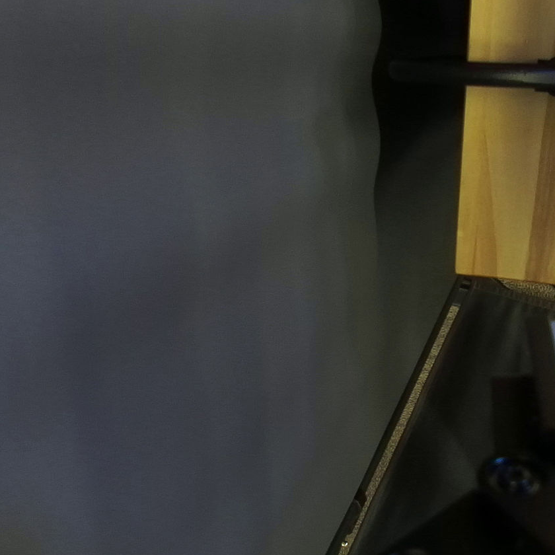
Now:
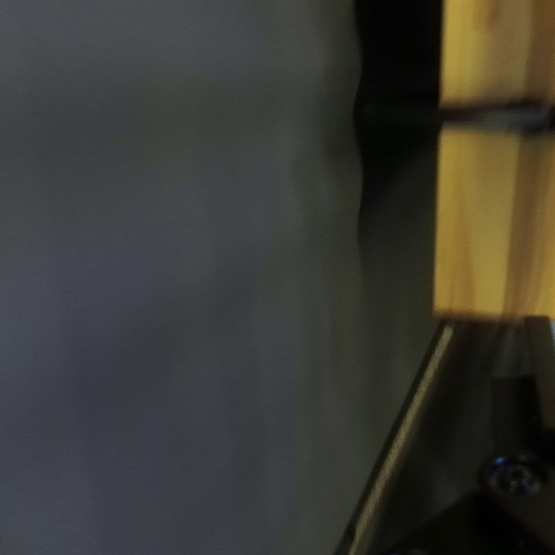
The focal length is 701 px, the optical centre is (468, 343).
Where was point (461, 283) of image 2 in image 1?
[483, 247]
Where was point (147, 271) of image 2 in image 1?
[172, 218]
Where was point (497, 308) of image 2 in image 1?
[519, 274]
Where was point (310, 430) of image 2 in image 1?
[323, 396]
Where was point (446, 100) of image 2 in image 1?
[473, 57]
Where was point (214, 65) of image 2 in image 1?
[241, 10]
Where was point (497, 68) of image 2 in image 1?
[526, 26]
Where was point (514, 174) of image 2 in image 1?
[540, 136]
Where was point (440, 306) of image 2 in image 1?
[461, 271]
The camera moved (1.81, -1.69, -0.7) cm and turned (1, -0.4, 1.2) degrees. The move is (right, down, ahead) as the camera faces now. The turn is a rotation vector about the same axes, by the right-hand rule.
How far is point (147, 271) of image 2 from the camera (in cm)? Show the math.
In image 1: (172, 218)
Lens distortion: small
Without the rotation = (172, 218) rotated by (-1, 0.4, -1.2) degrees = (176, 237)
Disparity in y = 237 − 271 = -34 px
Pixels from centre = 237 − 343 = -106 px
Depth = (focal length × move down − pixels from centre × move ahead) ÷ disparity = (701 × (-1.69) − (-106) × (-0.7)) ÷ (-34) = (-1184.69 − 74.2) ÷ (-34) = -1258.89 ÷ (-34) = 37.0 cm
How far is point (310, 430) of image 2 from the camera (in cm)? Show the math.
In image 1: (323, 396)
Lens distortion: small
Without the rotation = (323, 396) rotated by (-1, 0.4, -1.2) degrees = (329, 411)
Disparity in x = 329 − 310 = 19 px
Pixels from centre = 329 − 468 = -139 px
Depth = (focal length × move right − pixels from centre × move ahead) ÷ disparity = (701 × 1.81 − (-139) × (-0.7)) ÷ 19 = (1268.81 − 97.3) ÷ 19 = 1171.51 ÷ 19 = 61.7 cm
